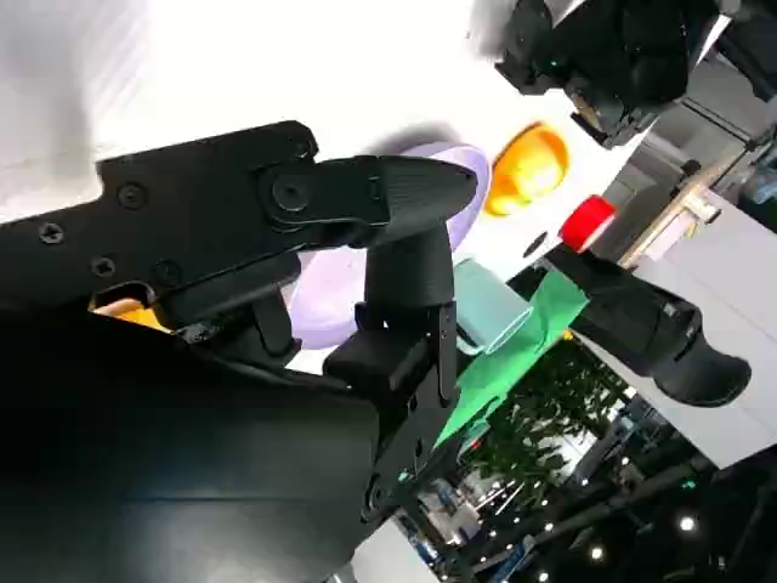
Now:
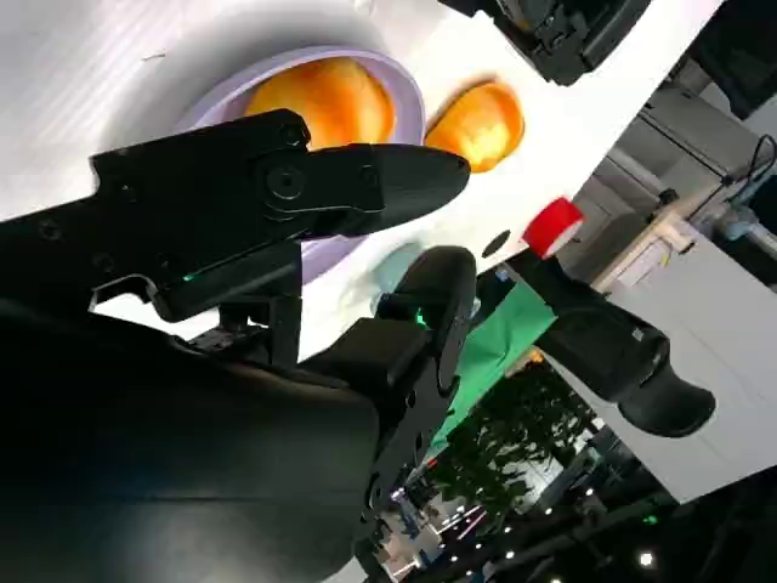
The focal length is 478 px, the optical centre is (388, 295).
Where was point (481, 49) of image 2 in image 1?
[533, 101]
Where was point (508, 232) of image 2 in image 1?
[545, 233]
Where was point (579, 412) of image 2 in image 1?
[610, 383]
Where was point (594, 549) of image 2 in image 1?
[633, 517]
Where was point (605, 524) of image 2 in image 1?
[642, 492]
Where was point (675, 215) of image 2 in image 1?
[699, 186]
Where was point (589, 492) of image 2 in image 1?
[625, 461]
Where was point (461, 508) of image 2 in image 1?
[497, 484]
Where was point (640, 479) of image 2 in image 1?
[676, 445]
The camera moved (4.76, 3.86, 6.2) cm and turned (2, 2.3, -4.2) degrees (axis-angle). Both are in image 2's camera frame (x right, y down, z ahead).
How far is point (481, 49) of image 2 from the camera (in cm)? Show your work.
Same point in image 1: (533, 101)
Lens distortion: small
Corrected for the turn = (533, 101) rotated by (-2, -2.3, 4.2) degrees = (523, 132)
Disparity in y = 132 - 49 = 83 px
Pixels from centre = 132 - 295 = -163 px
Depth = (focal length * move down - pixels from centre * move ahead) / disparity = (478 * 3.86 - (-163) * 6.2) / 83 = (1845.08 - (-1010.6)) / 83 = 2855.68 / 83 = 34.4 cm
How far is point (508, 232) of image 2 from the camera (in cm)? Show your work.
Same point in image 1: (545, 233)
Lens distortion: small
Corrected for the turn = (545, 233) rotated by (-2, -2.3, 4.2) degrees = (527, 261)
Disparity in y = 261 - 232 = 29 px
Pixels from centre = 261 - 295 = -34 px
Depth = (focal length * move down - pixels from centre * move ahead) / disparity = (478 * 3.86 - (-34) * 6.2) / 29 = (1845.08 - (-210.8)) / 29 = 2055.88 / 29 = 70.9 cm
